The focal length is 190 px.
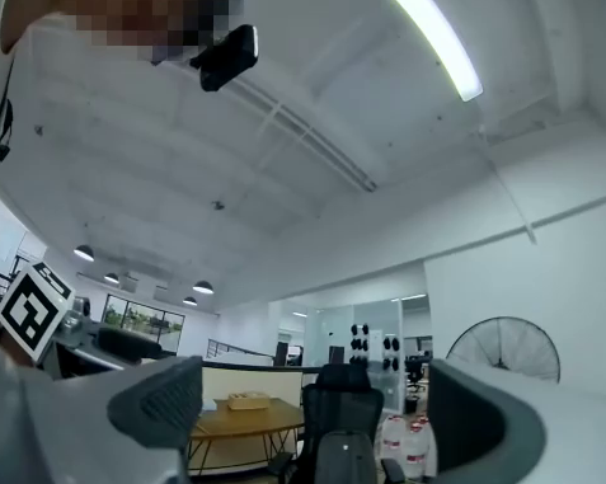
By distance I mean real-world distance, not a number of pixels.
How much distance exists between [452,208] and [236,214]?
3.614 m

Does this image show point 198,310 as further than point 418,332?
Yes

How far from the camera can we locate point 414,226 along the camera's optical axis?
76.52 inches

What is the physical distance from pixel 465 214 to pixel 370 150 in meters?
1.337

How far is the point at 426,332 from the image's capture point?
5.283 meters

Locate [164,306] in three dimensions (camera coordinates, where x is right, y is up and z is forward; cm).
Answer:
(-536.9, -236.1, 625.5)

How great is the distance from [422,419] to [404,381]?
1910 millimetres

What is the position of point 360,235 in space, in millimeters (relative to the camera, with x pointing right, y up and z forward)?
(778, 94, 2556)

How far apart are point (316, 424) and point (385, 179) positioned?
2751 mm

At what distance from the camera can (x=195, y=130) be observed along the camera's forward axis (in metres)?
2.299

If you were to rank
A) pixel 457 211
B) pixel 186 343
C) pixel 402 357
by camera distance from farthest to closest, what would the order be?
pixel 186 343
pixel 402 357
pixel 457 211

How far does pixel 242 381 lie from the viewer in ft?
4.461

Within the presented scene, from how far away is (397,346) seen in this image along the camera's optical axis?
10.609ft

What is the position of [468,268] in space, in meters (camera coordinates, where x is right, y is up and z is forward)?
(1.473, -0.203, 1.372)

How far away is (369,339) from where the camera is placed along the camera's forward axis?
12.401ft

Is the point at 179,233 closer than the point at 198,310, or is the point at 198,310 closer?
the point at 179,233

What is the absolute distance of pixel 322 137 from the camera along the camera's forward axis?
82.99 inches

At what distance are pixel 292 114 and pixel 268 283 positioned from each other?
129.60 inches

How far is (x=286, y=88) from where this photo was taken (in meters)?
1.675

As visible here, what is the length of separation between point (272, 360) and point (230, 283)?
152.82 inches

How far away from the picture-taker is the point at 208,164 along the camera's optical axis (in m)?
2.754

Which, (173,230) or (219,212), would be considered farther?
(173,230)

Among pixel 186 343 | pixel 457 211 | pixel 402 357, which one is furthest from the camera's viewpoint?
pixel 186 343
